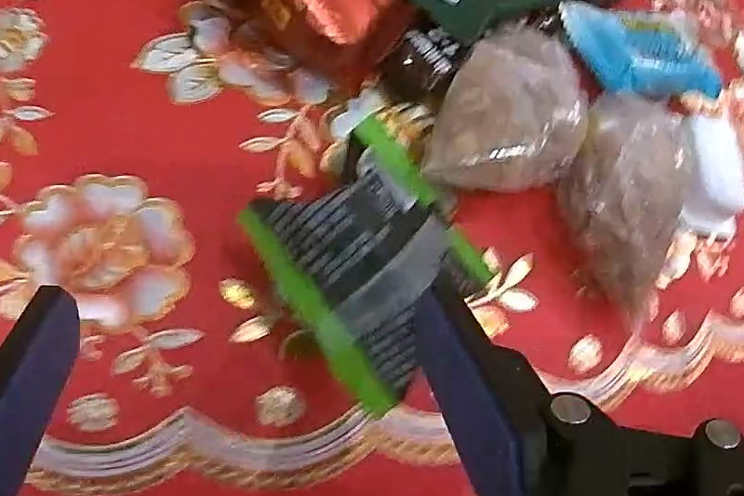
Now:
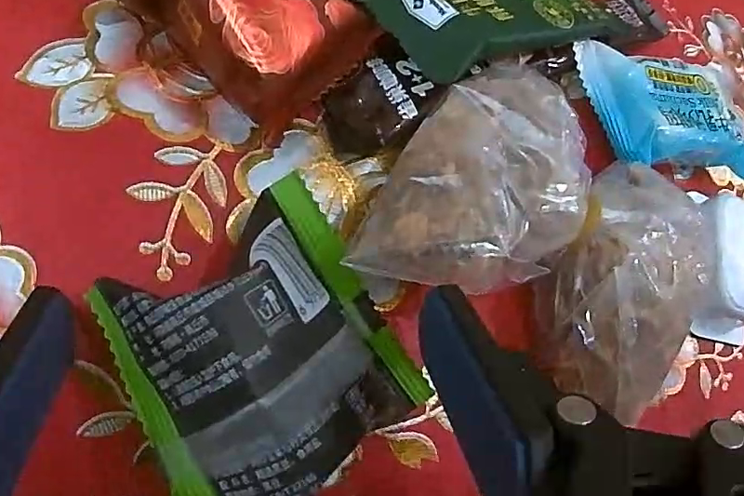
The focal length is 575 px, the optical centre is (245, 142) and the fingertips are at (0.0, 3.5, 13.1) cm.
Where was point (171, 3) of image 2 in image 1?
out of view
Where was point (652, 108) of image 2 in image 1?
[627, 49]
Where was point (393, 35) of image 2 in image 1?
[425, 10]
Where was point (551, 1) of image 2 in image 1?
out of view
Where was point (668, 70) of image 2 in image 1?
[637, 19]
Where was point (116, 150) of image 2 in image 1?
[228, 115]
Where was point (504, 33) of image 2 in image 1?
[507, 2]
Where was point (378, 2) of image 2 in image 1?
out of view
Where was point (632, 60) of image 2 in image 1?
[608, 13]
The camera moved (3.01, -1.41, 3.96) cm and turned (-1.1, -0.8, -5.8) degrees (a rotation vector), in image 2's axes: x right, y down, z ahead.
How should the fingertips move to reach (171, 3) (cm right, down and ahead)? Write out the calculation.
Same point in image 1: out of view, so can't triangulate
Depth: about 13.6 cm
Right of the camera = (x - centre x) * depth / focal length = (171 - 245) * 13.6 / 575 = -1.8 cm
Down from the camera = (y - centre y) * depth / focal length = (3 - 142) * 13.6 / 575 = -3.3 cm
Offset = (right, down, depth) - fingertips = (-1.8, -3.3, 13.6) - (0.0, 3.5, 13.1) = (-1.8, -6.8, 0.5) cm
If I closed now, would that point be between the fingertips? no
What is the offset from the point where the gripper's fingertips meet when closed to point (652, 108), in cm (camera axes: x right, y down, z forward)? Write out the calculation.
Same point in image 1: (627, 49)
Lens distortion: too large to triangulate
Depth: about 14.3 cm
Right of the camera: about 12.4 cm
Down from the camera: about -1.0 cm
Offset = (right, down, depth) - fingertips = (12.4, -1.0, 14.3) - (0.0, 3.5, 13.1) = (12.4, -4.5, 1.2) cm
If I closed now, would that point be between the fingertips? no
